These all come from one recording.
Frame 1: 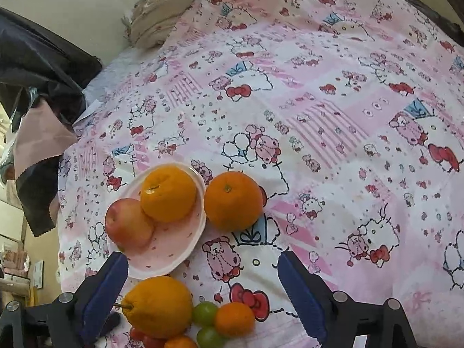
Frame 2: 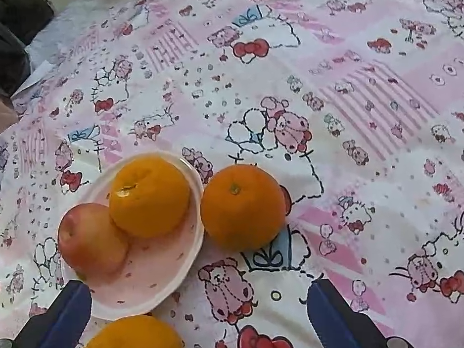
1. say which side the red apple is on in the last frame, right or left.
left
